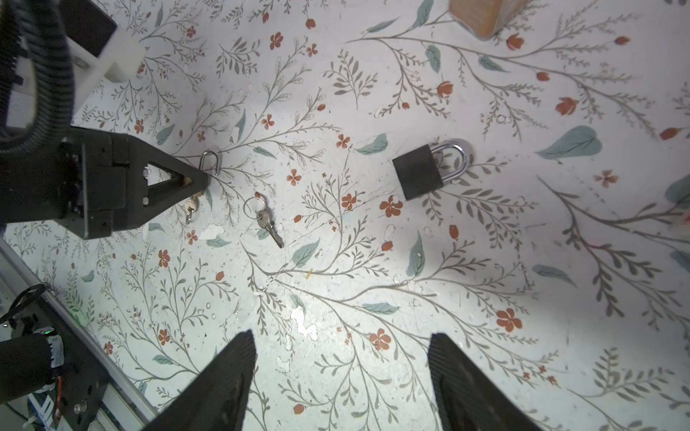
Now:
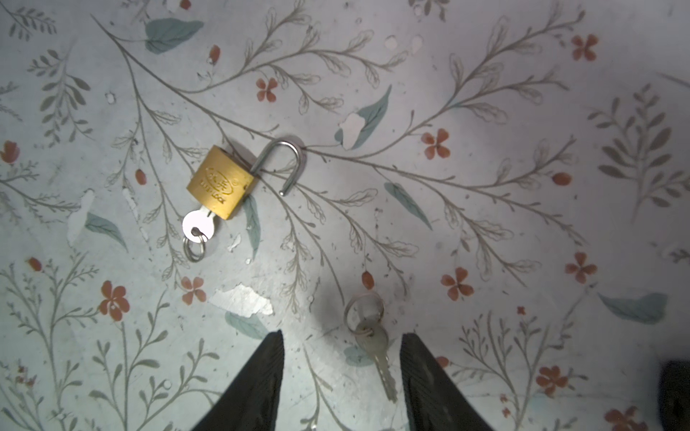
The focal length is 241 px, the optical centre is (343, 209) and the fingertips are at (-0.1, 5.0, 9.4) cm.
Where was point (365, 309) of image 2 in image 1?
[259, 208]
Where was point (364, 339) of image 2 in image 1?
[260, 221]
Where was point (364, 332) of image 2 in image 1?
[259, 217]
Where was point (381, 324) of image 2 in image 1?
[266, 211]
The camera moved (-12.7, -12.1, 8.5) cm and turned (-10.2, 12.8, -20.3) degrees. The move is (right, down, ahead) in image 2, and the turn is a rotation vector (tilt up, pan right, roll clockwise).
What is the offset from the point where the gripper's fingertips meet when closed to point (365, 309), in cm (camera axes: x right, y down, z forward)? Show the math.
Same point in image 1: (259, 208)
Lens distortion: small
With the camera's turn undone = (259, 208) rotated by (10.2, -12.8, 20.3) degrees = (205, 119)
Disparity in y = 119 - 309 = -190 px
Pixels from centre = 119 - 209 = -90 px
Depth = (focal length * move down - pixels from centre * move ahead) / disparity = (241 * (-12.1) - (-90) * 8.5) / (-190) = (-2916.1 - (-765)) / (-190) = -2151.1 / (-190) = 11.3 cm
Right of the camera ≈ 1.1 cm
Down from the camera ≈ 4.4 cm
Offset = (right, down, depth) - fingertips = (1.1, 4.4, 11.3) - (-0.1, 5.0, 9.4) = (1.2, -0.6, 1.9) cm
Between the fingers? no
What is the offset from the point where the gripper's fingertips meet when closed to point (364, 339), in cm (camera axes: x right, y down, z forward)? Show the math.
Same point in image 1: (260, 221)
Lens distortion: small
With the camera's turn undone = (260, 221) rotated by (10.2, -12.8, 20.3) degrees = (202, 134)
Disparity in y = 134 - 339 = -205 px
Pixels from centre = 134 - 209 = -75 px
Depth = (focal length * move down - pixels from centre * move ahead) / disparity = (241 * (-12.1) - (-75) * 8.5) / (-205) = (-2916.1 - (-637.5)) / (-205) = -2278.6 / (-205) = 11.1 cm
Right of the camera ≈ 1.0 cm
Down from the camera ≈ 5.6 cm
Offset = (right, down, depth) - fingertips = (1.0, 5.6, 11.1) - (-0.1, 5.0, 9.4) = (1.1, 0.6, 1.7) cm
Between the fingers? maybe
